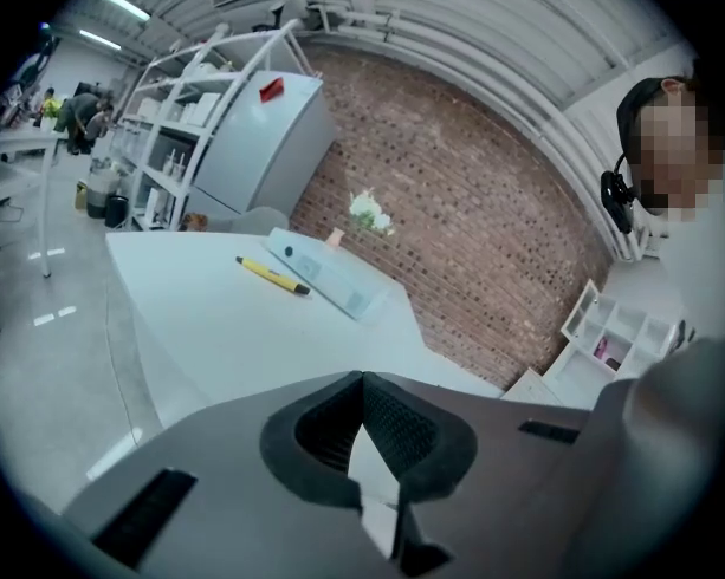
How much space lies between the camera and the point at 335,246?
0.69 metres

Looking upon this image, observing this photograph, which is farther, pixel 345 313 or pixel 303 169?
pixel 303 169

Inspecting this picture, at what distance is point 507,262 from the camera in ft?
4.28

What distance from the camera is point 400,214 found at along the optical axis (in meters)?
1.31

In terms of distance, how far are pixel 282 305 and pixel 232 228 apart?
32.59 inches

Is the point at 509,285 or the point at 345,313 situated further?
the point at 509,285

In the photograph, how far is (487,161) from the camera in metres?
1.10

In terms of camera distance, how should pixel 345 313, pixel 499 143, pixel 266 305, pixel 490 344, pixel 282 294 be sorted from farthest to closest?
pixel 490 344 > pixel 499 143 > pixel 345 313 > pixel 282 294 > pixel 266 305

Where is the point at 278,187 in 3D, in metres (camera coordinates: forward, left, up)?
(0.958, 0.525, 0.638)

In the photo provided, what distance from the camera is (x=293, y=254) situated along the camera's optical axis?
0.42 m

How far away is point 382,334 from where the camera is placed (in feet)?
1.33

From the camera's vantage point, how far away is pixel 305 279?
0.42 metres

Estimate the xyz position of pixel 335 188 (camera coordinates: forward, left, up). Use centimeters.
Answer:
(130.4, 21.8, 81.3)

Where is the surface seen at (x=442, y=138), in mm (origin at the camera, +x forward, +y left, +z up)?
(1103, -655, 1214)

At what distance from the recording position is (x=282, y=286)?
33.8cm

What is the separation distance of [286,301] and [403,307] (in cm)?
53.2

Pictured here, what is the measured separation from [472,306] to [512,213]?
2.936 feet

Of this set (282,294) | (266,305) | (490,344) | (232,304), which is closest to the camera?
(232,304)

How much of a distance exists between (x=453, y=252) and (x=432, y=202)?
0.43 metres

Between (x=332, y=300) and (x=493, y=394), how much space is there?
2320 mm

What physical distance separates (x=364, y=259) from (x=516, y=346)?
179.8cm

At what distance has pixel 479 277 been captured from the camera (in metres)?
1.37

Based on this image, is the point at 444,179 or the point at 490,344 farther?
the point at 490,344
